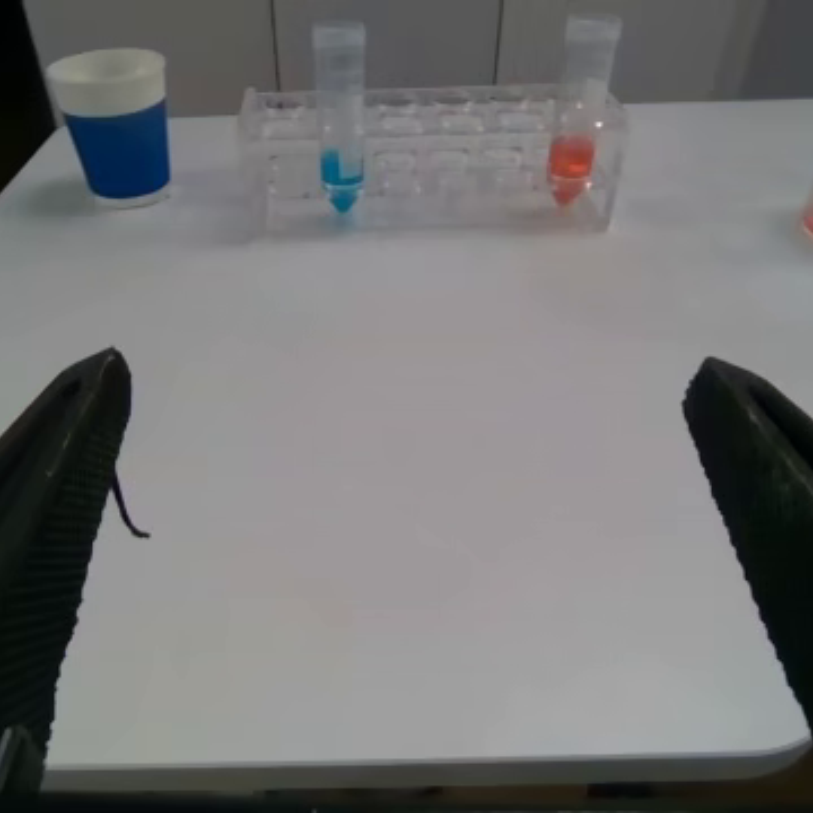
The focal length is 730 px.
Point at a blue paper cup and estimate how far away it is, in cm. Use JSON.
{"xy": [109, 82], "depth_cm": 46.0}
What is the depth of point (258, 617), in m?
0.262
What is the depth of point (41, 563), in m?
0.083
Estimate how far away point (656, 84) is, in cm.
111.9
